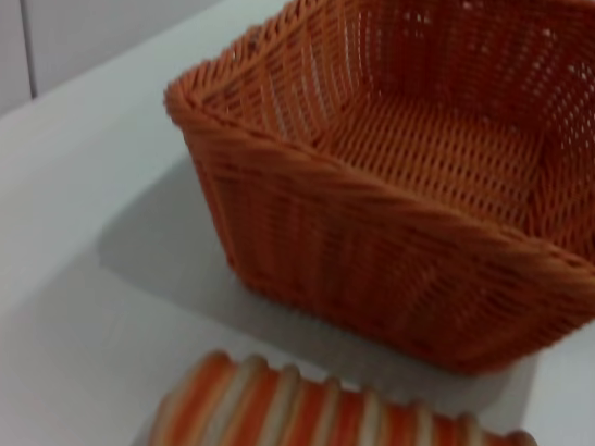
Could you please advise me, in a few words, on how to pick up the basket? Grip the rim gently and lift.
Which one is farther, camera-wise: the orange basket seen at column 432, row 182 or point column 16, row 444? Tell me briefly. Looks like the orange basket seen at column 432, row 182.
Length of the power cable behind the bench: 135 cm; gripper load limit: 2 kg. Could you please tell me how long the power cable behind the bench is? 135 cm
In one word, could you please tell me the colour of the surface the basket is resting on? White
Along the viewing direction, how far away is the spot seen at column 356, row 437, in metres? Tell me briefly. About 0.232 m from the camera.
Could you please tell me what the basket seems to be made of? It seems to be made of woven wicker or a wicker-like plastic.
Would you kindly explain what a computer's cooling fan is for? It moves air through the computer to carry heat away from its parts.
